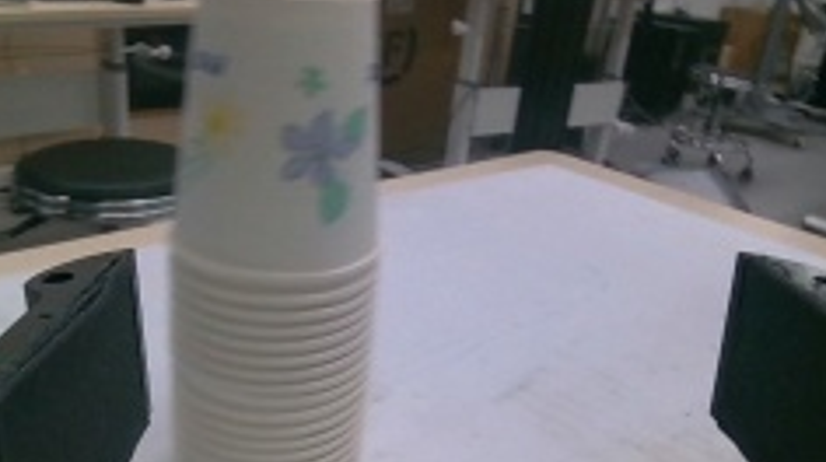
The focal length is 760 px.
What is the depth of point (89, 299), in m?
0.089
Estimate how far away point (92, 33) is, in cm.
209.3
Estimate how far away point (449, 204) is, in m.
0.608
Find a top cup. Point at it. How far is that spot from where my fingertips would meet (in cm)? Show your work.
Where the fingertips would meet: pixel (429, 336), depth ≈ 11.4 cm
Top cup: pixel (278, 155), depth ≈ 21.5 cm
Ahead = object depth - fingertip depth = 21.5 - 11.4 = 10.1 cm
Right of the fingertips ≈ -3.4 cm
Down from the fingertips ≈ -4.4 cm
Distance = sqrt(ahead^2 + right^2 + down^2) = sqrt(10.1^2 + (-3.4)^2 + (-4.4)^2) = 11.5 cm
